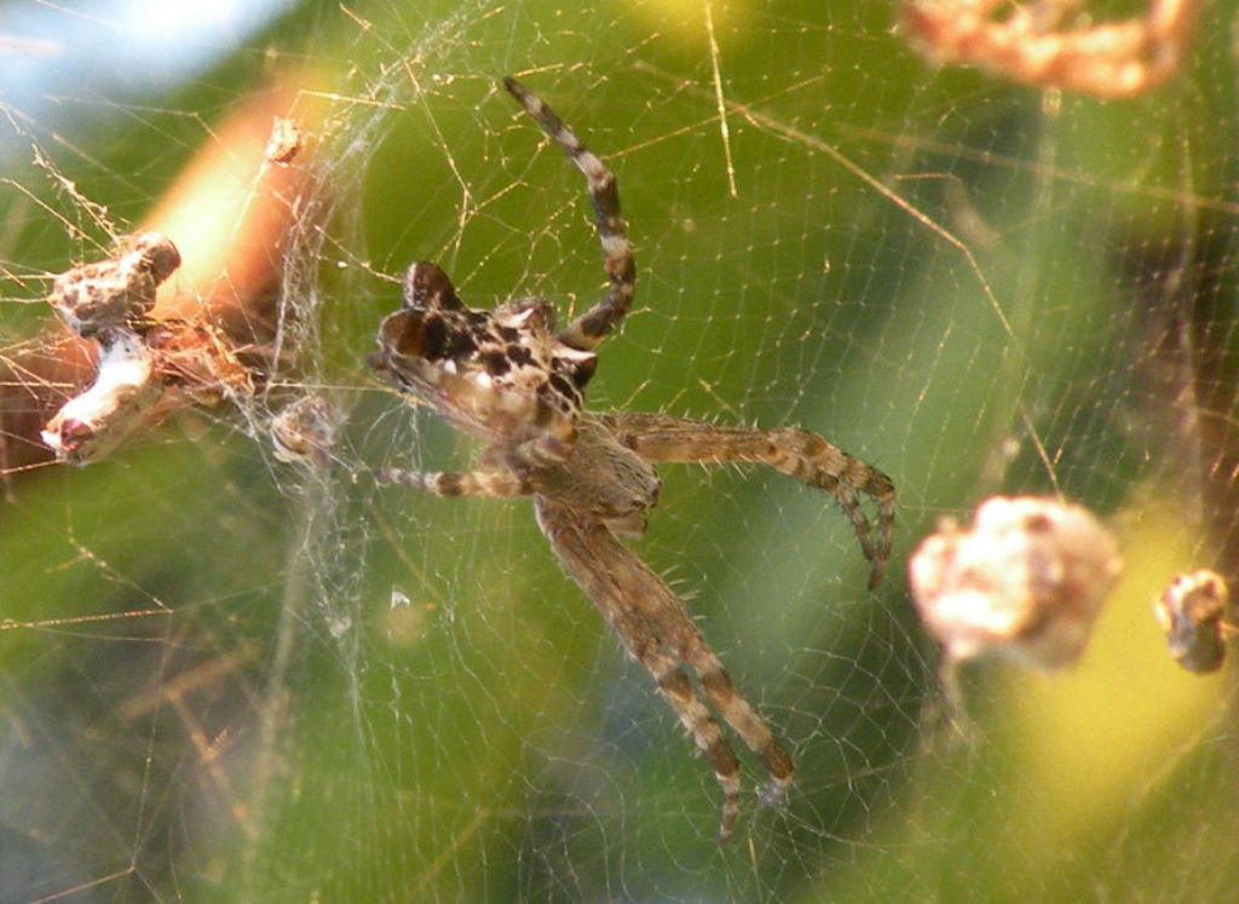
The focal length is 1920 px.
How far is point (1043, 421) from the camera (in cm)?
5.9
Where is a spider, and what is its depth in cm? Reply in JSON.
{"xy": [605, 462], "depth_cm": 5.8}
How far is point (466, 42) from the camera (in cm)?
6.2
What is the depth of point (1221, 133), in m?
0.057
